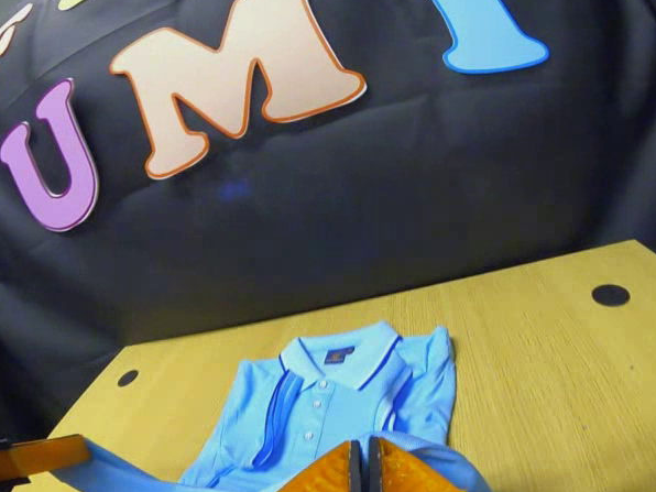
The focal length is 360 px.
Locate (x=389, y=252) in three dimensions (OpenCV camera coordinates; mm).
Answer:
(91, 10, 520)

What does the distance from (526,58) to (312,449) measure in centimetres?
63.6

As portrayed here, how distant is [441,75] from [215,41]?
334mm

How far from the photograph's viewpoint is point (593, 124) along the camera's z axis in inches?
16.28

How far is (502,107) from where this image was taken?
423 mm

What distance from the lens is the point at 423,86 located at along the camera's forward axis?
1.408 ft

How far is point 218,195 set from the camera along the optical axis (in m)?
0.510

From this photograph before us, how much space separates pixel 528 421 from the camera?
0.781 feet

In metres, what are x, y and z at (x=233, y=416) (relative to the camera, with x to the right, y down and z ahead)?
(-0.114, 0.217, 0.351)

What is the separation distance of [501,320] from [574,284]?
13.4cm

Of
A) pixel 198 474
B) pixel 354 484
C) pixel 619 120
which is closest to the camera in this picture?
pixel 354 484

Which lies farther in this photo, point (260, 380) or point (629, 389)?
point (260, 380)

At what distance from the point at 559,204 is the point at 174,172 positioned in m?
0.601

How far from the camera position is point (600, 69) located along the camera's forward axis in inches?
14.97

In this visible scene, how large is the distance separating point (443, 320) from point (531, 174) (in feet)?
0.923

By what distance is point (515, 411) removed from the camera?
10.05 inches

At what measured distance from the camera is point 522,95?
41.2cm

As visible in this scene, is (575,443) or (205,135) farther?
(205,135)

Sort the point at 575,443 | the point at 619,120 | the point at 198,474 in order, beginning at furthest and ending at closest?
the point at 619,120
the point at 198,474
the point at 575,443

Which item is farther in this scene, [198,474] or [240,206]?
[240,206]

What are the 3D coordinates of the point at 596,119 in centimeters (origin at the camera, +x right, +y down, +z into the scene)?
(41.4, -25.3, 41.0)

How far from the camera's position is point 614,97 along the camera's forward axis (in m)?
0.394

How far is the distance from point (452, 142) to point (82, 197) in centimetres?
60.9
